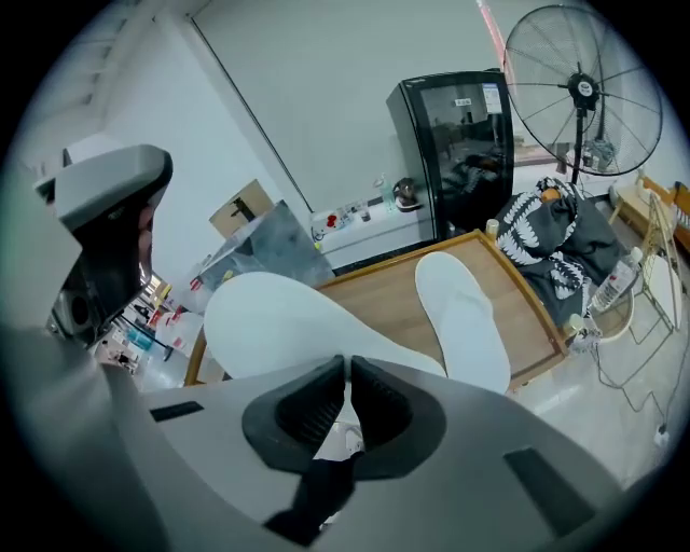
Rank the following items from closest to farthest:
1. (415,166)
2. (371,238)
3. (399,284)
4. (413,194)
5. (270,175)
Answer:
(399,284)
(415,166)
(270,175)
(413,194)
(371,238)

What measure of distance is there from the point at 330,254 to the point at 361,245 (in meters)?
0.27

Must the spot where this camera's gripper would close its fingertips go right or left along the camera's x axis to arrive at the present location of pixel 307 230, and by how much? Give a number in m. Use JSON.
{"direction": "left", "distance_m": 0.295}

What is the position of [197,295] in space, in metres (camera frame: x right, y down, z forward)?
(-1.306, 0.148, 1.111)

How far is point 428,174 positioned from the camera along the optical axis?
50.5cm

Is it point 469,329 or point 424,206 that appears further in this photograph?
point 424,206

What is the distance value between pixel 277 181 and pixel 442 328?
1.17 metres

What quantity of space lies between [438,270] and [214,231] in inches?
63.77

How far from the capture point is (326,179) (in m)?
1.07

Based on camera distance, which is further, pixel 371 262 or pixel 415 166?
pixel 371 262

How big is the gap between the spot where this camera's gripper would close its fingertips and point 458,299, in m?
0.24

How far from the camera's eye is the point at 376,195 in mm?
1146

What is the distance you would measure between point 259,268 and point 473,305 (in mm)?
769

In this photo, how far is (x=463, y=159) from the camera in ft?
1.43

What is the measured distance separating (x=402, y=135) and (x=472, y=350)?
0.87 m

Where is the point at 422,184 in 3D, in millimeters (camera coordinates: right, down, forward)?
(333, -424, 634)

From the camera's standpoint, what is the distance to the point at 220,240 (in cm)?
120.9

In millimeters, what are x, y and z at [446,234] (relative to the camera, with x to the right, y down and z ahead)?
(461, -208, 676)

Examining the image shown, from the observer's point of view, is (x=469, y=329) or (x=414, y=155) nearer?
(x=469, y=329)

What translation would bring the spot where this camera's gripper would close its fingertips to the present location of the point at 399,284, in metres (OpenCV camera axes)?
(0.112, -0.042, 0.218)

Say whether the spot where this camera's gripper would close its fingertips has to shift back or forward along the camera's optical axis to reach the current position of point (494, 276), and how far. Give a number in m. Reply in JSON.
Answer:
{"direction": "forward", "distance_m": 0.131}

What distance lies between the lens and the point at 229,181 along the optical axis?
859mm

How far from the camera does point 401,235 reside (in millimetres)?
1161

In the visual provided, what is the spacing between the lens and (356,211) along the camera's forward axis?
3.832 ft

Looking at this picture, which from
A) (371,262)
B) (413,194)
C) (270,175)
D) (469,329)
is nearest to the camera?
(469,329)

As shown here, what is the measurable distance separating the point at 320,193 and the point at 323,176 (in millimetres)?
136

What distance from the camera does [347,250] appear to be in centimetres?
129.0
